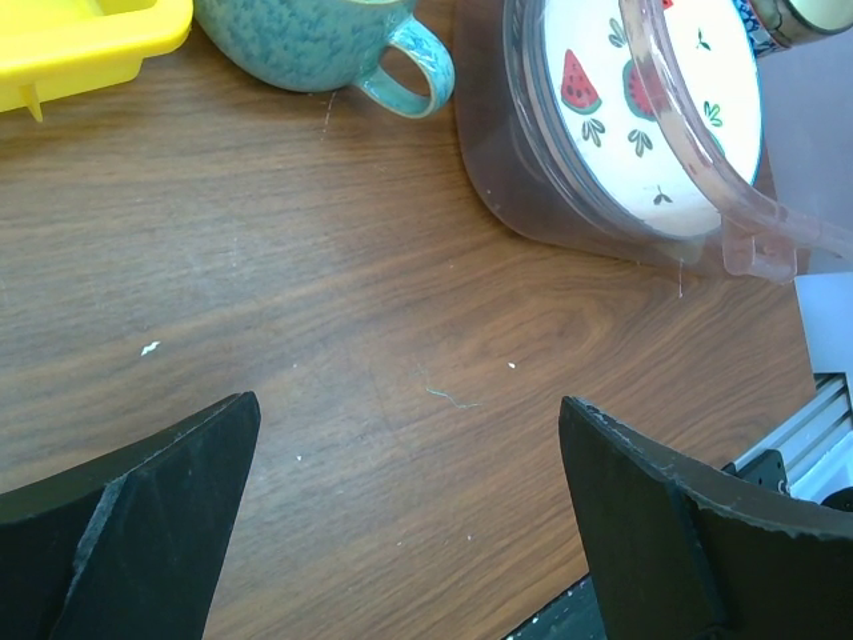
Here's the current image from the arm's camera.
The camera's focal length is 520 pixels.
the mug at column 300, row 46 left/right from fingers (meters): 0.049 left
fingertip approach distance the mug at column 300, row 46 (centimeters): 15.8
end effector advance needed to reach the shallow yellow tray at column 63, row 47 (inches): 4.0
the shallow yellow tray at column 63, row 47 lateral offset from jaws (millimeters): 114 left
